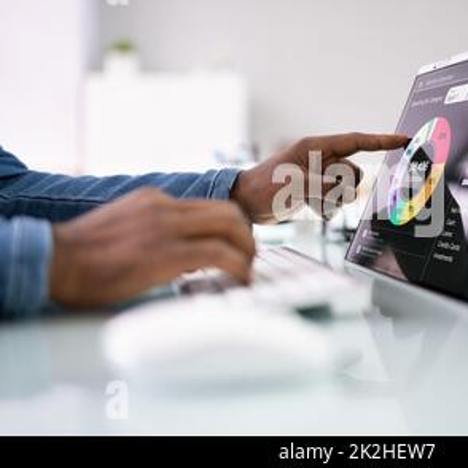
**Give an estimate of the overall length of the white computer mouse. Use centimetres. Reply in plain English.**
11.3cm or so.

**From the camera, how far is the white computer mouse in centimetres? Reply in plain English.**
Roughly 47.8cm from the viewpoint.

